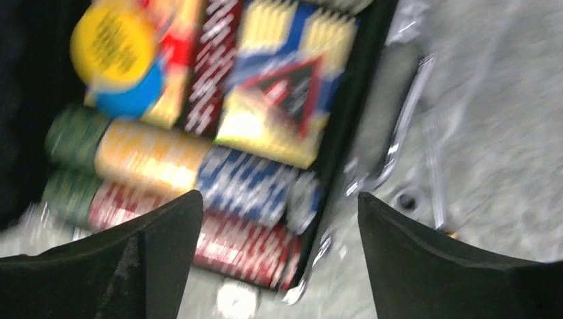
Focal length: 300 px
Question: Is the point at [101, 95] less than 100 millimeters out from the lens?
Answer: No.

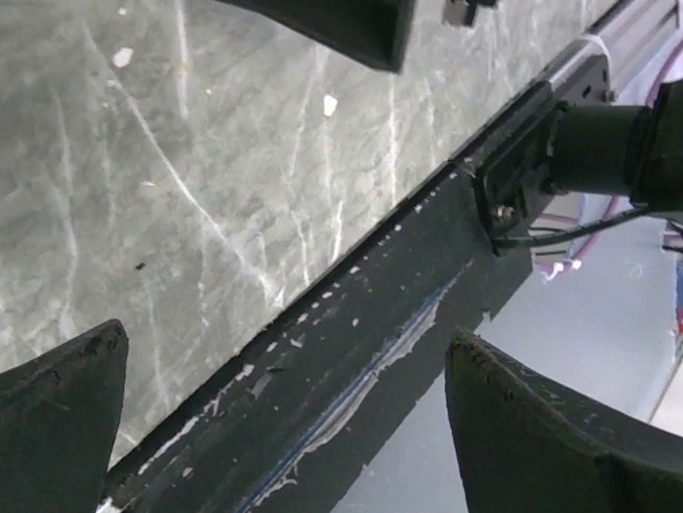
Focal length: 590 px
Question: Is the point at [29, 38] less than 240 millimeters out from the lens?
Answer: Yes.

